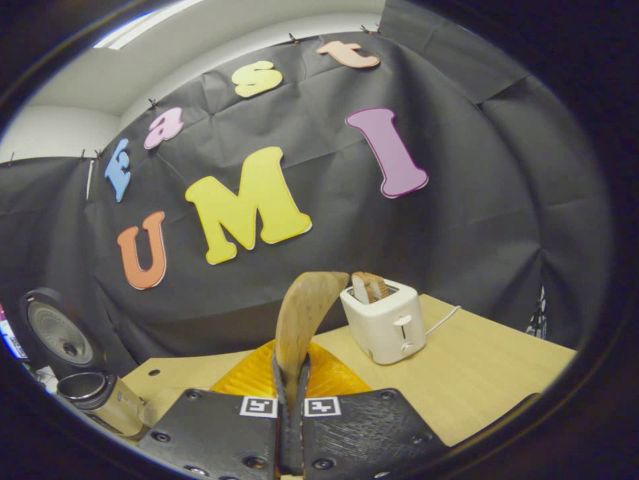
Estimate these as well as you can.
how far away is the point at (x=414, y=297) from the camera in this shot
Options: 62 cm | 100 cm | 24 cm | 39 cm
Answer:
39 cm
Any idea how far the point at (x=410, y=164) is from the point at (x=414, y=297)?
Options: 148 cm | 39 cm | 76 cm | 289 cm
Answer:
39 cm
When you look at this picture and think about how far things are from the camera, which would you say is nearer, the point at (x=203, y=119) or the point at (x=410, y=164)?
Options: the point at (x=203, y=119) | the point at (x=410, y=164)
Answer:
the point at (x=410, y=164)
